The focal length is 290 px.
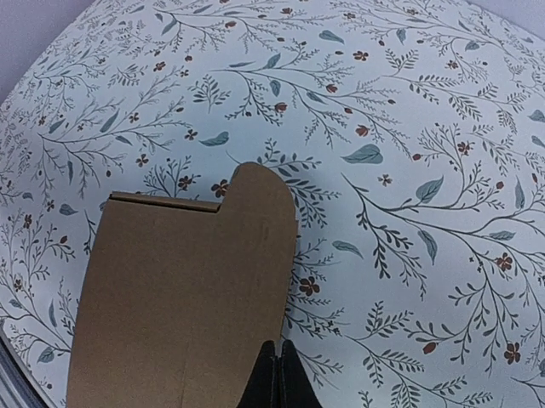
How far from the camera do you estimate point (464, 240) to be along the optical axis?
0.633 feet

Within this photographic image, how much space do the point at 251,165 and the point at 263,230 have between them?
45mm

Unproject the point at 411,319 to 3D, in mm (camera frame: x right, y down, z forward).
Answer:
(99, 84, 180)

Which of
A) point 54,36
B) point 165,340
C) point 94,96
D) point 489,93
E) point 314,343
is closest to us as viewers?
point 165,340

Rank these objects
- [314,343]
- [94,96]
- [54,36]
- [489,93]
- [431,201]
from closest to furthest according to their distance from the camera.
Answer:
[314,343], [431,201], [489,93], [94,96], [54,36]

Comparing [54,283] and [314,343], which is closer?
[314,343]

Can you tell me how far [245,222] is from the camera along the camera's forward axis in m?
0.17

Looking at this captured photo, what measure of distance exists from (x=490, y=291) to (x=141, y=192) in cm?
30.9

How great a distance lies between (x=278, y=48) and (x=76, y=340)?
333 mm

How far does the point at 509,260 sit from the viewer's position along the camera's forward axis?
18.0cm

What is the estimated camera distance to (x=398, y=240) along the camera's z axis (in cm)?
20.2

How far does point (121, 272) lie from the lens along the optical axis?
16.6cm

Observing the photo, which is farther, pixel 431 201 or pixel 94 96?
pixel 94 96

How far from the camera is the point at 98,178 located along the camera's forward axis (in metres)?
0.26

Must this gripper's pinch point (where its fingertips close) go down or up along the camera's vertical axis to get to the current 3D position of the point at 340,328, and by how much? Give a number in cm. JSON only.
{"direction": "down", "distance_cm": 3.6}

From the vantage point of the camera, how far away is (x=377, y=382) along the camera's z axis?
0.17 m

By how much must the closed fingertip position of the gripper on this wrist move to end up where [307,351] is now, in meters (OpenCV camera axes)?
(0.023, 0.052, 0.090)

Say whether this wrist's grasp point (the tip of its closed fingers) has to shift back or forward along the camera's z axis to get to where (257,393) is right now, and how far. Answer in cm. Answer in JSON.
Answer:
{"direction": "back", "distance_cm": 3.2}

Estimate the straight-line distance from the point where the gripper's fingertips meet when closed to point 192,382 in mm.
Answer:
81

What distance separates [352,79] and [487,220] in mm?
181

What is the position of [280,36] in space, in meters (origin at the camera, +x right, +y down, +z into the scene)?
(0.008, -0.193, 0.300)

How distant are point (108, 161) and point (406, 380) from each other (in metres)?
0.33

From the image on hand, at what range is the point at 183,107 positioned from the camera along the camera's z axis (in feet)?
0.91

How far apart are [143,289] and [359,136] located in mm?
204

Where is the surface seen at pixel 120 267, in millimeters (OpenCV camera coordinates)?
(-99, 42, 168)

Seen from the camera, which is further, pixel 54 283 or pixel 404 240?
pixel 54 283

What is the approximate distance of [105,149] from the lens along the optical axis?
0.28 metres
